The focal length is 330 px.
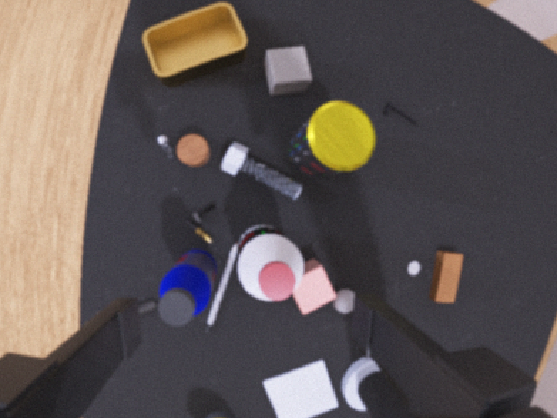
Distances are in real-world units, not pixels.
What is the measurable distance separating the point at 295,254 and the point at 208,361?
229 millimetres

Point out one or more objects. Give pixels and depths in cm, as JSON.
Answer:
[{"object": "bolt", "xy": [240, 160], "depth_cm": 38.0}, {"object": "bottle", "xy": [274, 273], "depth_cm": 26.0}, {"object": "plug", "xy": [200, 231], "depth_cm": 40.0}, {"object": "cube", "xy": [312, 287], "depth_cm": 38.3}, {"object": "pen", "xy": [221, 288], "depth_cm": 40.7}, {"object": "can", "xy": [332, 140], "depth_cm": 30.0}]

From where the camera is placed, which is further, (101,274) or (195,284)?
(101,274)

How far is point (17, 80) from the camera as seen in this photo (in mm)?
1186

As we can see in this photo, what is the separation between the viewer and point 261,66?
0.41m

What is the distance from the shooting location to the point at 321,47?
41.8cm

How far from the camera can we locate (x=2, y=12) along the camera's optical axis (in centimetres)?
114.3

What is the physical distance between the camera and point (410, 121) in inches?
17.09

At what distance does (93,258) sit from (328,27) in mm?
449

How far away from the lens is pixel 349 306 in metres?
0.40

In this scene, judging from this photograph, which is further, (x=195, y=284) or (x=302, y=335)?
(x=302, y=335)

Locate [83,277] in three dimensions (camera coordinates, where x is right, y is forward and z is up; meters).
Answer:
(-0.263, 0.390, -0.089)

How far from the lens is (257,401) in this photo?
42.7cm

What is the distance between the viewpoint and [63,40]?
121.0 centimetres

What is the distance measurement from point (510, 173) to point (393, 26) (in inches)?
11.59

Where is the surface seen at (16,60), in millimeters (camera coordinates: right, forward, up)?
(-1249, 1178, 781)

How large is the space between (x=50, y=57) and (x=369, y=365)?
1.70 metres

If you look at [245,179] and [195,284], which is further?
[245,179]
